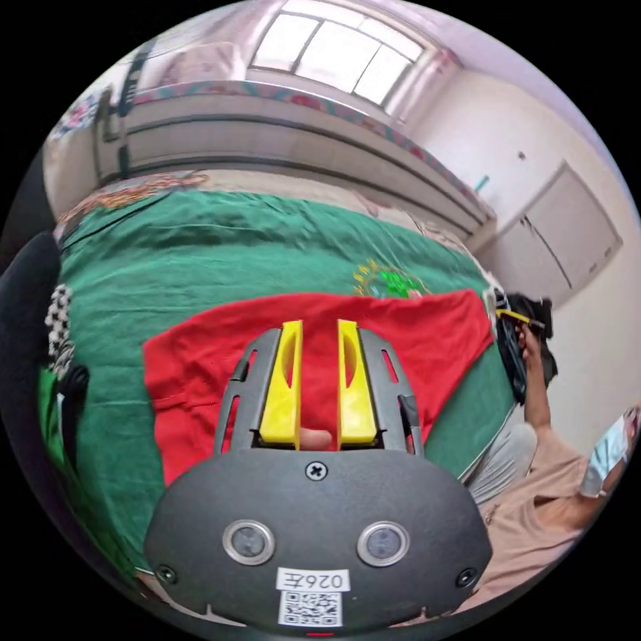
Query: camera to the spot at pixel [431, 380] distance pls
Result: around 16.5 inches
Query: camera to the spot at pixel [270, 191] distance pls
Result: around 25.0 inches
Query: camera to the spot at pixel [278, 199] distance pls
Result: around 22.5 inches
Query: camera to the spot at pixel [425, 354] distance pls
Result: around 18.0 inches
